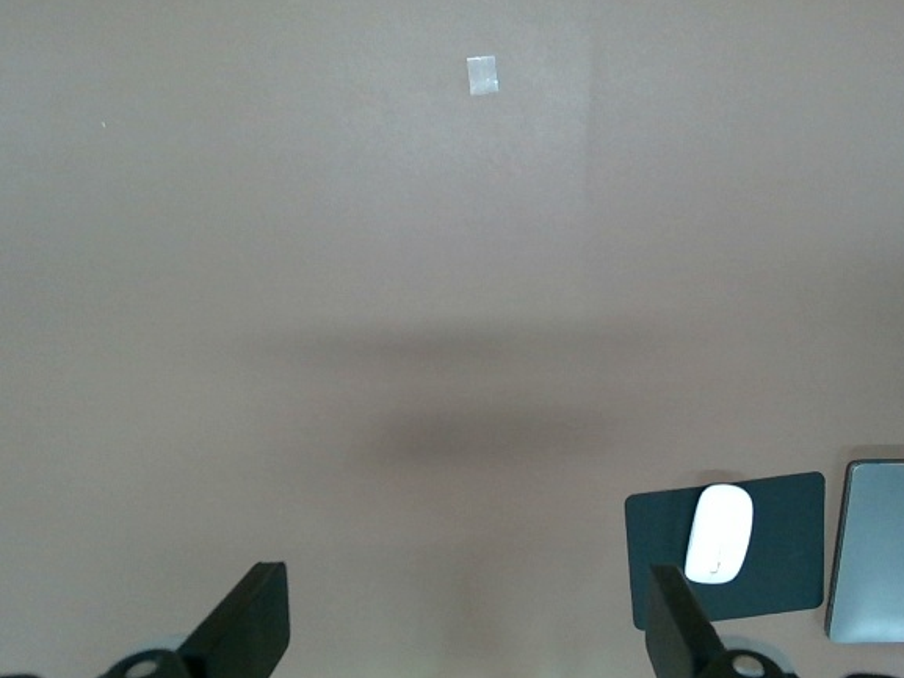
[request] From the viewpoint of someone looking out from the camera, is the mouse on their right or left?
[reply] Right
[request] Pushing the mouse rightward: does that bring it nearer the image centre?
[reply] No
